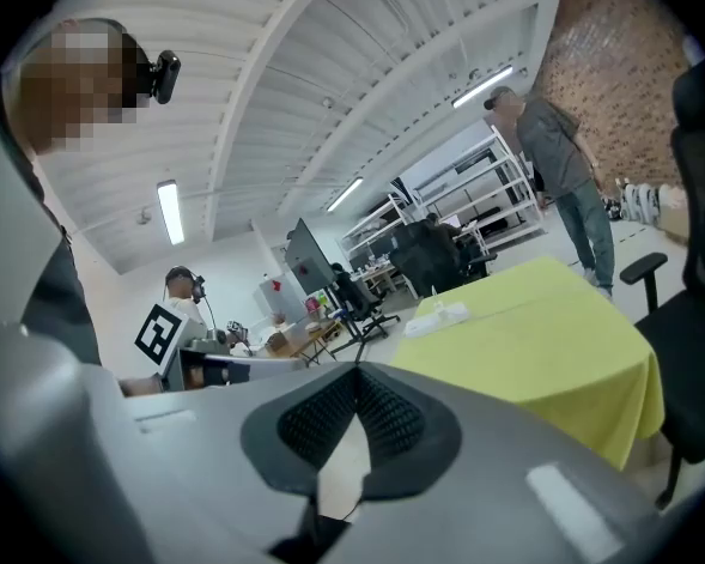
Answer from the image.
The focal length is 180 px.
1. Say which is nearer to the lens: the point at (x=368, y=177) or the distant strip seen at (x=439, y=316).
the distant strip seen at (x=439, y=316)
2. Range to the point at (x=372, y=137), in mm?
about 2669 mm
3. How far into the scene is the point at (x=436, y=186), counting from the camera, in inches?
about 172 in
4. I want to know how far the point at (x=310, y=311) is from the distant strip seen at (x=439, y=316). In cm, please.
about 282 cm
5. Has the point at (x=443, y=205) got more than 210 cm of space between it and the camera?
yes
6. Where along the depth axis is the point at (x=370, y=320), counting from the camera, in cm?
about 317 cm
